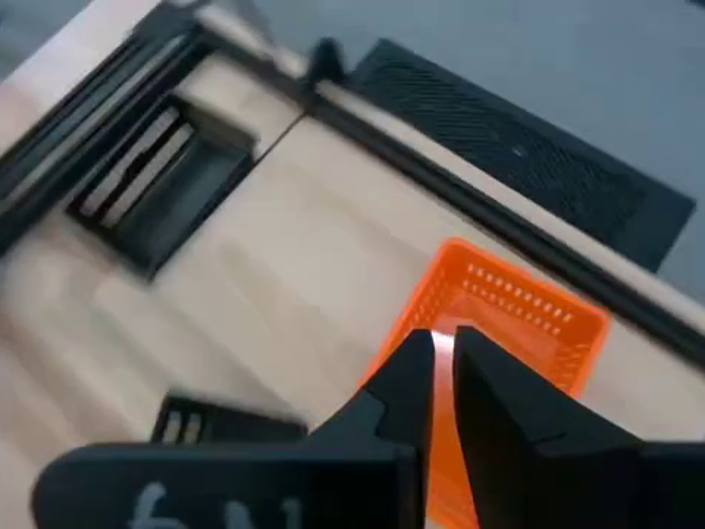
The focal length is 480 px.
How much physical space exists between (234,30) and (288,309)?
32.9 centimetres

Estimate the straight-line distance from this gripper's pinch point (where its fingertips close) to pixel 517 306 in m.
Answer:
0.226

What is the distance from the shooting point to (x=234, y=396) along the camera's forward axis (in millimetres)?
408

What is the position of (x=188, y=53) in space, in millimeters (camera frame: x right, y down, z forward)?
(-176, -229, 527)

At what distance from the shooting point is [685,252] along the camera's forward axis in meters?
1.174

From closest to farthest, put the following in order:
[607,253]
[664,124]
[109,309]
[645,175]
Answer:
[607,253] < [109,309] < [645,175] < [664,124]

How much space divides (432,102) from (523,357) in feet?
1.906

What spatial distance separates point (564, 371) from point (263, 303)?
9.10 inches

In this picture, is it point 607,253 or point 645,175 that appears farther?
point 645,175

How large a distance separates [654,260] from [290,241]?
1.759 feet

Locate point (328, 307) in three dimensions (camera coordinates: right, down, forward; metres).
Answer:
(-0.018, 0.034, 0.374)

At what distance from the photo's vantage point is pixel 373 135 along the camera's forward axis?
0.442m

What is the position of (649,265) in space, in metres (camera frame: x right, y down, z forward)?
(0.424, 0.001, 0.631)

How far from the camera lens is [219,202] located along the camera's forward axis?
42.7 centimetres

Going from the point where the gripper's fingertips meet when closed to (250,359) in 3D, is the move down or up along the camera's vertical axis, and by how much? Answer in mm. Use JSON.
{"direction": "down", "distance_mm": 55}

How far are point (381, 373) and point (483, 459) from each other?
2.7 cm

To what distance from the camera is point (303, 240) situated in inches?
15.63

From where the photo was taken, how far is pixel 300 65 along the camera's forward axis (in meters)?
0.492

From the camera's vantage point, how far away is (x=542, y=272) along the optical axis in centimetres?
35.6

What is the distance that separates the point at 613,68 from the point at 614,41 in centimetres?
10.4

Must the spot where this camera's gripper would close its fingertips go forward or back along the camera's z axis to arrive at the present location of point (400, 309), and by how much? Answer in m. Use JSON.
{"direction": "forward", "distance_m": 0.254}

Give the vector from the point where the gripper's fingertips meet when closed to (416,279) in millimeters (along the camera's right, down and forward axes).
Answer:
(29, -7, 258)

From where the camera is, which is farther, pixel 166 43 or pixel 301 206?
pixel 166 43

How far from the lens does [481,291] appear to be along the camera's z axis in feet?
1.068

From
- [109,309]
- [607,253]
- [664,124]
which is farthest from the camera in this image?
[664,124]

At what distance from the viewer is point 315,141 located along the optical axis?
0.428 meters

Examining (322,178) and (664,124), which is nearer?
(322,178)
